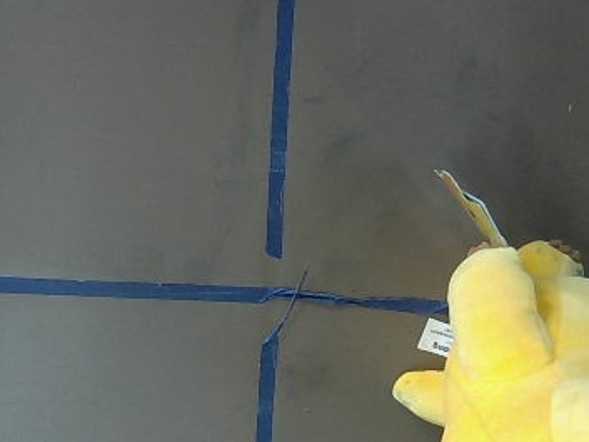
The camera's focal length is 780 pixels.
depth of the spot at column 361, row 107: 0.476 m.
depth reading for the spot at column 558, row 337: 0.347 m.
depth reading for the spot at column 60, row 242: 0.460 m.
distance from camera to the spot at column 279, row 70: 0.471 m.
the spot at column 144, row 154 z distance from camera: 0.464 m.
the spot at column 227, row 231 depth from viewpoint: 0.469 m.
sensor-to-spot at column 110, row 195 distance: 0.462 m.
